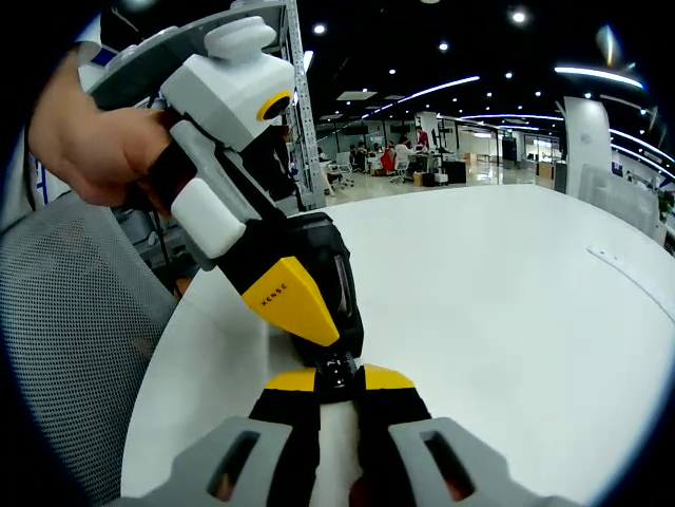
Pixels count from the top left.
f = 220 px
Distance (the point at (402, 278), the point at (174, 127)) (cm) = 21
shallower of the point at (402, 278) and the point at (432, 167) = point at (402, 278)
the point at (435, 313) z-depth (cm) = 16
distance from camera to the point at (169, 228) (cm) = 101
